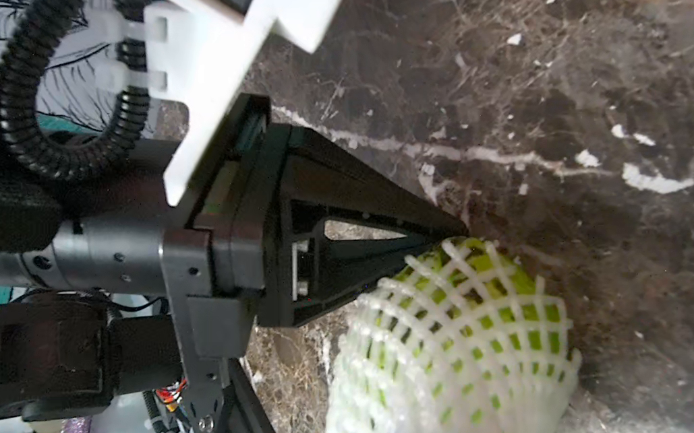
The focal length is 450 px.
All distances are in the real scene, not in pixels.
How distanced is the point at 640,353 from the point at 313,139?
0.135m

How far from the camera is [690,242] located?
131 millimetres

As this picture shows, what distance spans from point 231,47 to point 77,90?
55.8cm

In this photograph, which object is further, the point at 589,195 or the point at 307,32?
the point at 589,195

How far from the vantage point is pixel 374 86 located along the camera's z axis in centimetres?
25.6

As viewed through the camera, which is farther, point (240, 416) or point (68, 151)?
point (240, 416)

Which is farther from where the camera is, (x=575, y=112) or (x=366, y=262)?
(x=366, y=262)

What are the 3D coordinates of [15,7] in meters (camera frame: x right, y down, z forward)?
(-0.354, -0.212, 0.529)

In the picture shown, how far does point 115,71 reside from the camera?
0.144 m

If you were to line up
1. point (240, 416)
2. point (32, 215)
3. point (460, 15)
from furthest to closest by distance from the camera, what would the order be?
point (240, 416) → point (460, 15) → point (32, 215)

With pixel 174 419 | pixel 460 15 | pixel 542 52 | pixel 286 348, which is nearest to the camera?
pixel 542 52

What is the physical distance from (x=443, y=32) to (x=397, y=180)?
2.83 inches

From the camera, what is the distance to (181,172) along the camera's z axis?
0.146 m

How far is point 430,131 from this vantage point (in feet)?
0.723

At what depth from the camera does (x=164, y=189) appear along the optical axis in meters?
0.162

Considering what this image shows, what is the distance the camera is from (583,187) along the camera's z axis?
0.519 feet

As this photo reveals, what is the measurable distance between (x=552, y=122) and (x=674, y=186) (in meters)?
0.049

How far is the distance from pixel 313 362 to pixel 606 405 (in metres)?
0.183

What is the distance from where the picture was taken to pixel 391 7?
0.248 m

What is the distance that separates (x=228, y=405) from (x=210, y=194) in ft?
0.915

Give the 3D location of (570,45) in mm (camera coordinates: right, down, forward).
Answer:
(85, -60, 165)

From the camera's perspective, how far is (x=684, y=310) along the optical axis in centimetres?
13.1

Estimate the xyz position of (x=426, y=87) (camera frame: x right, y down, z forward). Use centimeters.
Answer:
(4.1, -6.0, 22.4)
